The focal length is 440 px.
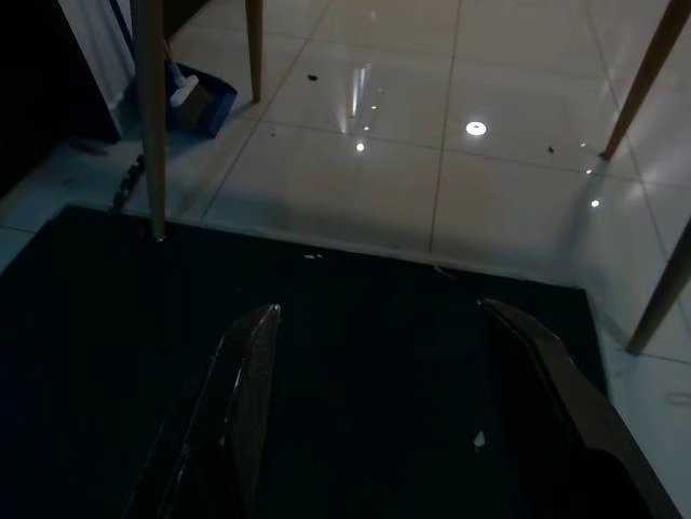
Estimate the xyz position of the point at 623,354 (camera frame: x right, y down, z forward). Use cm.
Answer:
(57.3, 20.9, 91.7)

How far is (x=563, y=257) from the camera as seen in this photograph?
3.507 feet

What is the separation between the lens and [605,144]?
1343 millimetres

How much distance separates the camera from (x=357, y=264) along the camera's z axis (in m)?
1.036

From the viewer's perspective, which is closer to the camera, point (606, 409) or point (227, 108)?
point (606, 409)

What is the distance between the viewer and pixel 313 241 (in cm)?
108.0

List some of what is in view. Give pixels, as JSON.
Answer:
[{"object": "small pale scrap", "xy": [477, 439]}, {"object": "glossy tiled floor", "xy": [432, 130]}]

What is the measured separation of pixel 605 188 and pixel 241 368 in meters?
1.373

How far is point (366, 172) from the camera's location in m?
1.249

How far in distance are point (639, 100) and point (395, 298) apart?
2.655 feet

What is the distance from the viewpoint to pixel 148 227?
1095 millimetres

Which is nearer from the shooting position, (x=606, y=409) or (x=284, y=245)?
(x=606, y=409)

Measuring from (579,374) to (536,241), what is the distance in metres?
1.111

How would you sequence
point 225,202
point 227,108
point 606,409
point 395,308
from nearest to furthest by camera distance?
point 606,409 < point 395,308 < point 225,202 < point 227,108

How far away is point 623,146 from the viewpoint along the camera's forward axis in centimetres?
133.9

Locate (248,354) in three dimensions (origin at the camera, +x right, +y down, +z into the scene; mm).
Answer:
(-18, 19, 83)

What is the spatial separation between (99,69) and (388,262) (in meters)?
0.919

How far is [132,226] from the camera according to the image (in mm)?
1096
